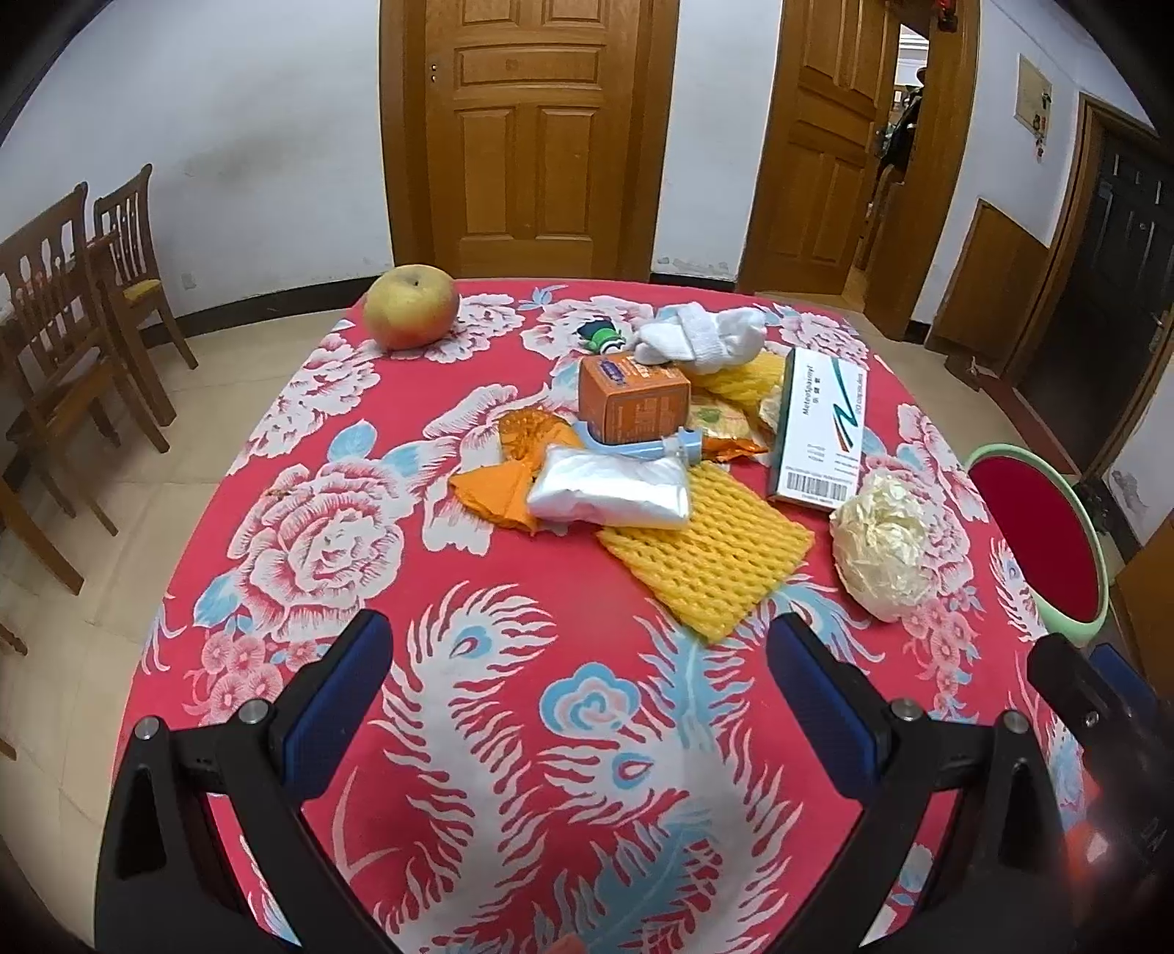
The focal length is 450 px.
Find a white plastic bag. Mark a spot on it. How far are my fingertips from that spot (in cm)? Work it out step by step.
Where the fingertips would meet: pixel (581, 603), depth: about 13.1 cm
White plastic bag: pixel (611, 496), depth: about 19.2 cm
Forward = object depth - fingertip depth = 19.2 - 13.1 = 6.1 cm
Right of the fingertips: about 1.3 cm
Down from the fingertips: about -3.0 cm
Distance = sqrt(forward^2 + right^2 + down^2) = sqrt(6.1^2 + 1.3^2 + (-3.0)^2) = 6.9 cm
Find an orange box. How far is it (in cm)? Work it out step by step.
Pixel: (633, 397)
Edge pixels: (634, 361), (634, 443)
Apparent size = 443 - 361 = 82 px
Actual size: about 4.5 cm
Depth = focal length * actual size / apparent size = 450 * 4.5 / 82 = 24.7 cm
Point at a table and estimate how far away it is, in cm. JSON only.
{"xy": [734, 734], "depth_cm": 15.2}
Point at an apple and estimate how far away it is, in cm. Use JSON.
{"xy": [412, 307], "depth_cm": 29.1}
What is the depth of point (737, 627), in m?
0.185
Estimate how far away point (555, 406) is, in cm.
28.5
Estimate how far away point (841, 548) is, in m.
0.197
